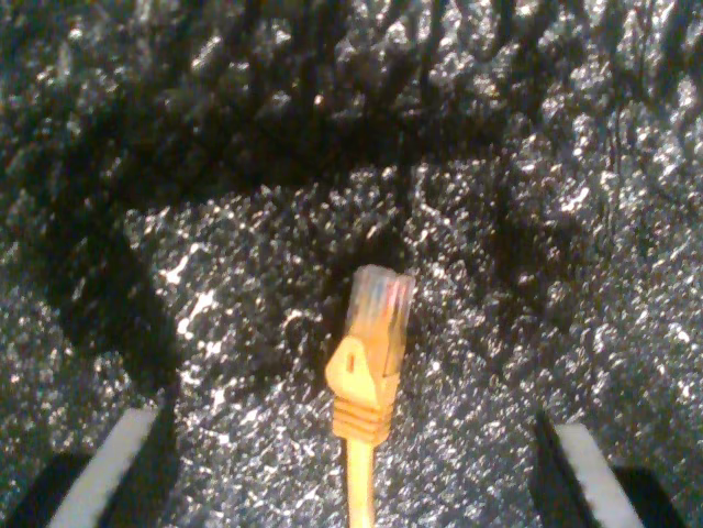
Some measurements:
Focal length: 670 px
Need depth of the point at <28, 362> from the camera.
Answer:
In camera coordinates, the point at <28, 362> has a depth of 145 mm.
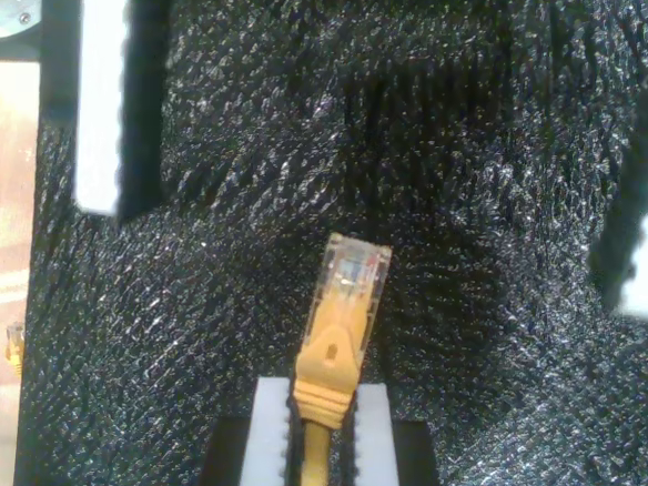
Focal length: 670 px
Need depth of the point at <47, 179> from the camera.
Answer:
In camera coordinates, the point at <47, 179> has a depth of 431 mm.
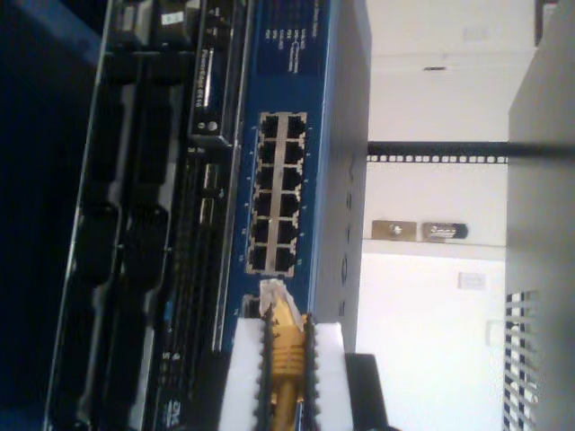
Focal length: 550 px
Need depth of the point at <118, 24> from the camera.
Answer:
In camera coordinates, the point at <118, 24> has a depth of 289 mm.
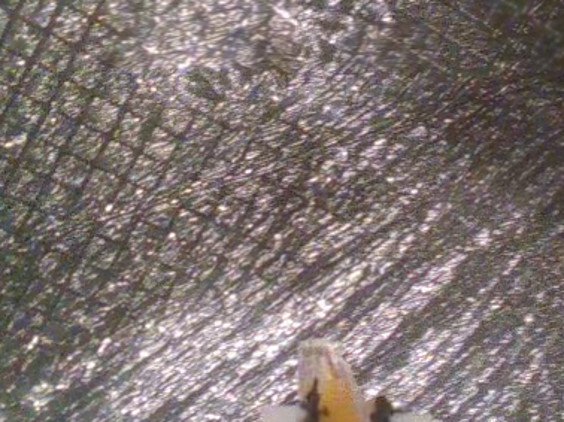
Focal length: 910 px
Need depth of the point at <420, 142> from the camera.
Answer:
In camera coordinates, the point at <420, 142> has a depth of 278 mm.
